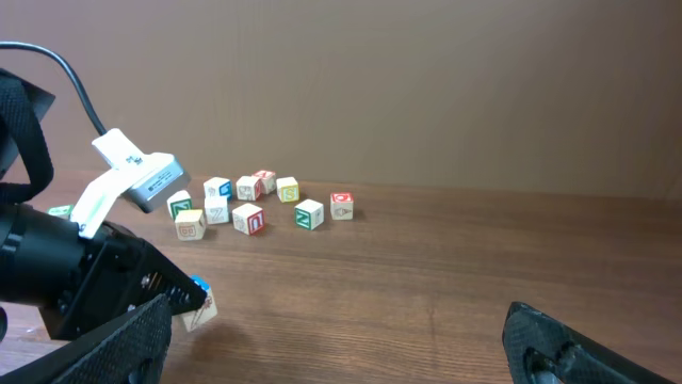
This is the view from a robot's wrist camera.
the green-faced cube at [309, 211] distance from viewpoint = 47.9 cm
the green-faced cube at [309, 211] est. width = 3.9 cm
